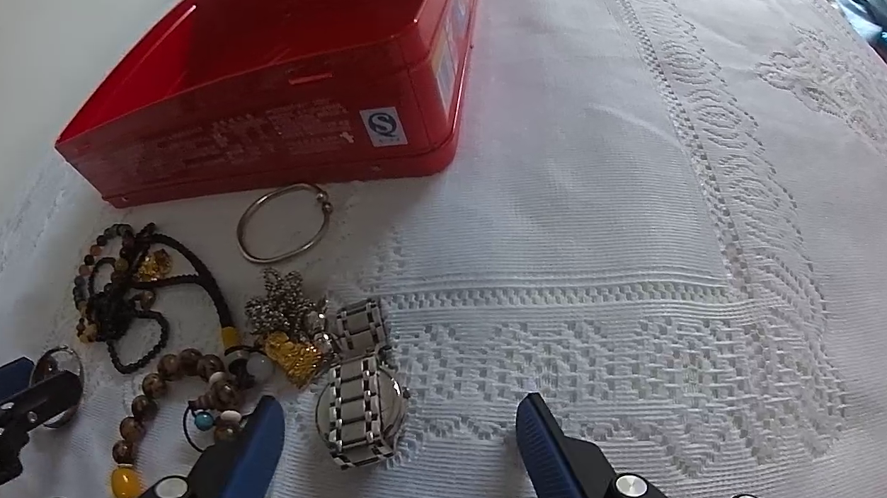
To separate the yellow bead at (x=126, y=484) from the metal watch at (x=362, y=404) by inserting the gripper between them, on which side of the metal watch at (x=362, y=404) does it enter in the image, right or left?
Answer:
left
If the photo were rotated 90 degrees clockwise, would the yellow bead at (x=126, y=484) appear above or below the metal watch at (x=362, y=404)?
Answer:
above
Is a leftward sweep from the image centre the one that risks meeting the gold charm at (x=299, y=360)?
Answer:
yes
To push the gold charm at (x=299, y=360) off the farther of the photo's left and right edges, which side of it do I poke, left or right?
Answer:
left
